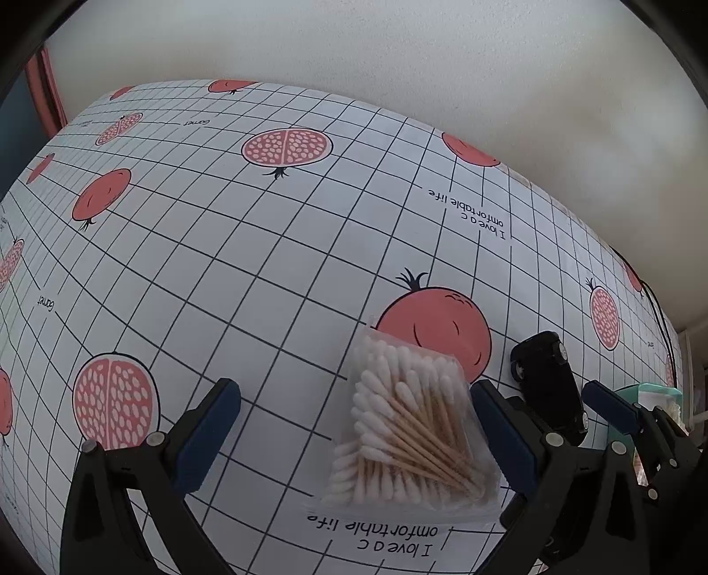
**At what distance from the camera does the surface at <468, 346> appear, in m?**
approximately 0.142m

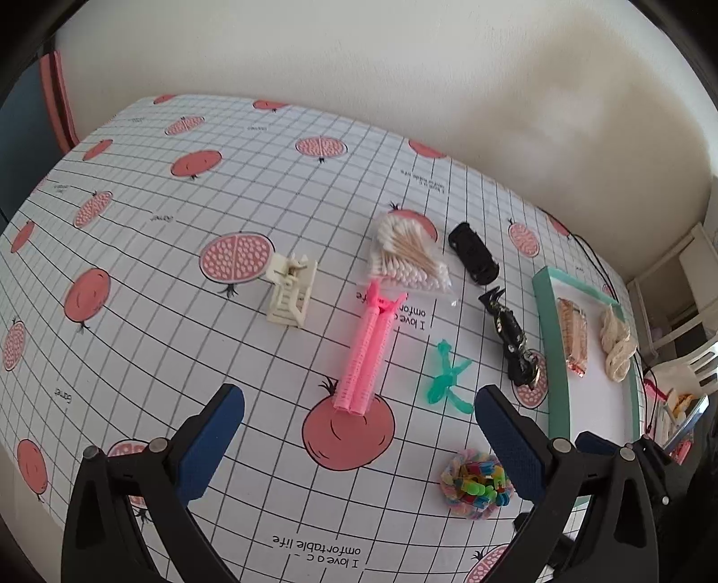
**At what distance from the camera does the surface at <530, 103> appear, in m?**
approximately 0.306m

